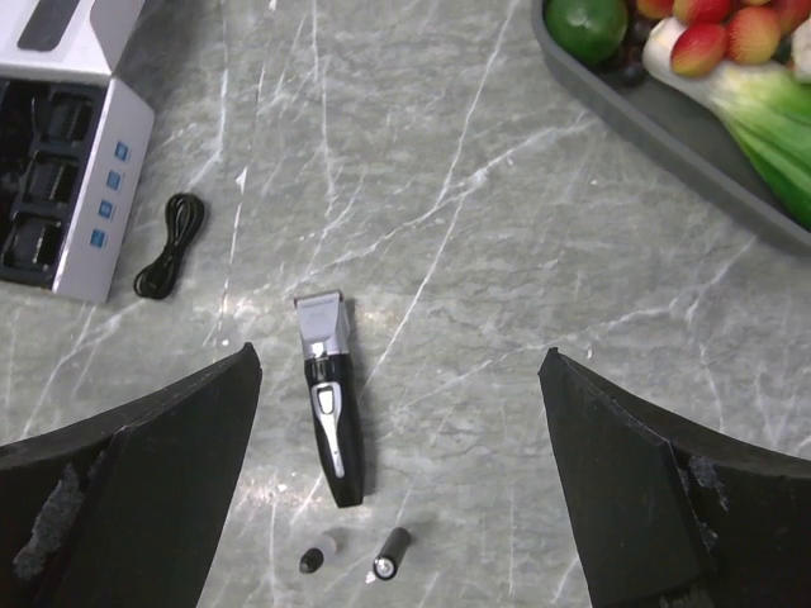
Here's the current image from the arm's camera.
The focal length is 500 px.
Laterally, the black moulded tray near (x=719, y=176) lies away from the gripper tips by 23.2 cm right.
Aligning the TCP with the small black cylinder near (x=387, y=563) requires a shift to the left.
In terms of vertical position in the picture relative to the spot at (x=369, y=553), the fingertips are further up.
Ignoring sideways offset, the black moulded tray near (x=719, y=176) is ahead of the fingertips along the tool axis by 23.0 cm.
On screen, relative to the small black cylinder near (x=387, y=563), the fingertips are higher.
